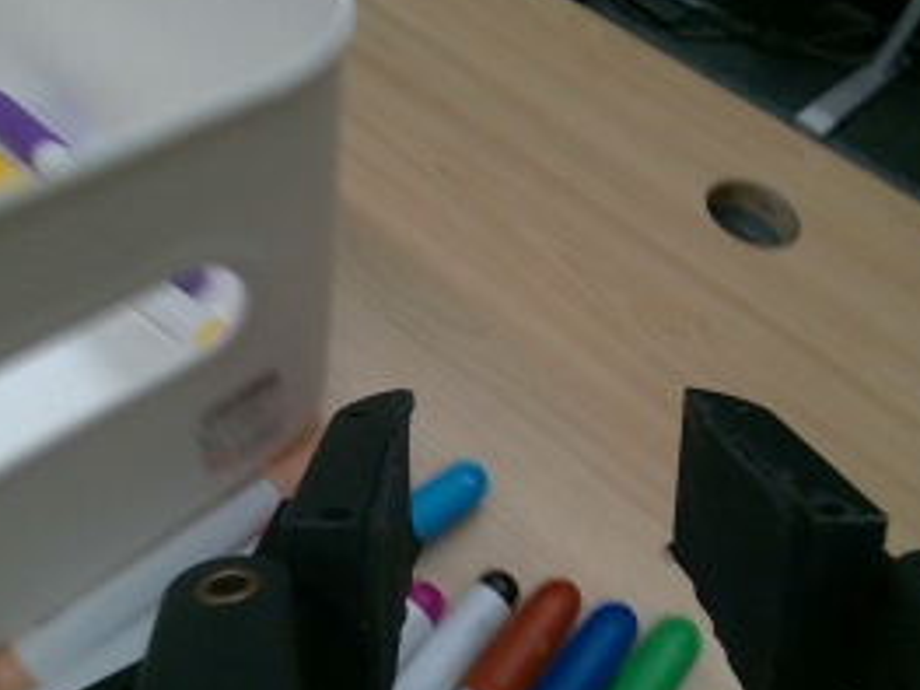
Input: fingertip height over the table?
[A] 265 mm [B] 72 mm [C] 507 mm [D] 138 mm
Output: [D]
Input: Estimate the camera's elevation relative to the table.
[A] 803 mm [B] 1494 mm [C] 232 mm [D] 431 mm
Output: [C]
